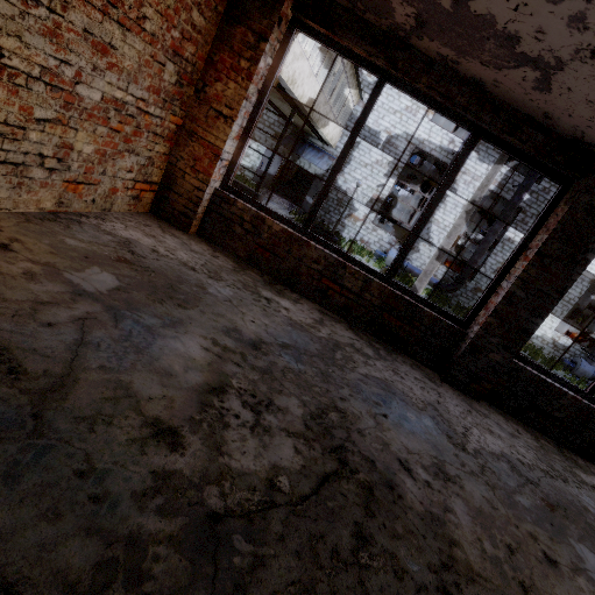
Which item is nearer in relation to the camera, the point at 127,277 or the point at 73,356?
the point at 73,356

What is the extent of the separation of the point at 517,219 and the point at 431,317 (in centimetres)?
2089

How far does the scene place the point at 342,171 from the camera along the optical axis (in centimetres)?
2327

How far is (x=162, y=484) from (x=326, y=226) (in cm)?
2331

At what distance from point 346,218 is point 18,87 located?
21.8 metres

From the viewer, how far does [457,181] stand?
21.9 m

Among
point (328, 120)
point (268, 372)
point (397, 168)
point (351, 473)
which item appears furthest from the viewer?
point (397, 168)

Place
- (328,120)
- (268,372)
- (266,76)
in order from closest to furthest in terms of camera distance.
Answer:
(268,372), (266,76), (328,120)

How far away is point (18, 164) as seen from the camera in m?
3.20

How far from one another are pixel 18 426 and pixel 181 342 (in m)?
1.19

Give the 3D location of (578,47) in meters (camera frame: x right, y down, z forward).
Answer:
(2.10, -1.86, 2.71)

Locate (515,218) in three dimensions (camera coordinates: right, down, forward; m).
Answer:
(13.22, -4.77, 21.77)

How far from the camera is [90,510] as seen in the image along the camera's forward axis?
57.7 inches

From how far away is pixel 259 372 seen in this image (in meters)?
2.91

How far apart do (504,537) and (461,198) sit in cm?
2271

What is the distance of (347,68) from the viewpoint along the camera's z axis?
16.6 metres

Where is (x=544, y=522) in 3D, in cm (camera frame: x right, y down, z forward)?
(207, 189, 288)

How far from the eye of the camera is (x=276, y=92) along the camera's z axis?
14.6 m

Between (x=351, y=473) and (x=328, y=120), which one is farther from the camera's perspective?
(x=328, y=120)

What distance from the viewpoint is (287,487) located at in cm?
200

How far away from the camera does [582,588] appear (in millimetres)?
2342

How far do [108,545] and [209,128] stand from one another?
453cm

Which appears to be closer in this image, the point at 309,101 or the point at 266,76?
the point at 266,76
